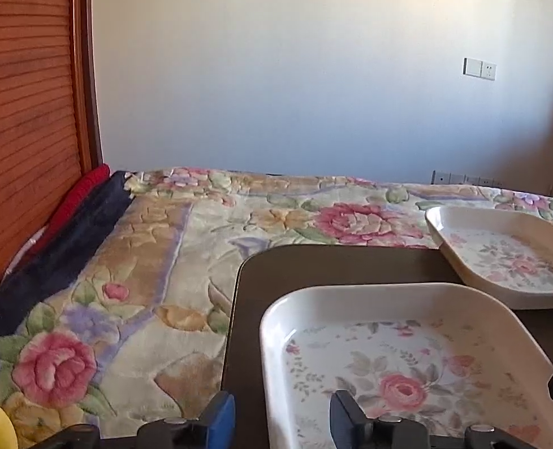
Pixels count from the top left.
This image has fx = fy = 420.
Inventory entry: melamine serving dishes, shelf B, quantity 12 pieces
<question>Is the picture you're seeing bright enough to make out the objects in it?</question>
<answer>Yes, the scene is lit well enough to see the objects clearly.</answer>
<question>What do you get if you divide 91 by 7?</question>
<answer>It's 13.</answer>
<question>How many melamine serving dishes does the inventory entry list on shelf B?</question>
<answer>The entry lists 12 pieces.</answer>
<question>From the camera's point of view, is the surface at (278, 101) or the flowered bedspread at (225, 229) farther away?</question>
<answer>The surface at (278, 101).</answer>
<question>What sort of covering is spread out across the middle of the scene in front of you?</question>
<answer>It is a quilted fabric cover with a floral pattern.</answer>
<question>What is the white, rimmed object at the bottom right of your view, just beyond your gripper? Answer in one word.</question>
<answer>Tray</answer>
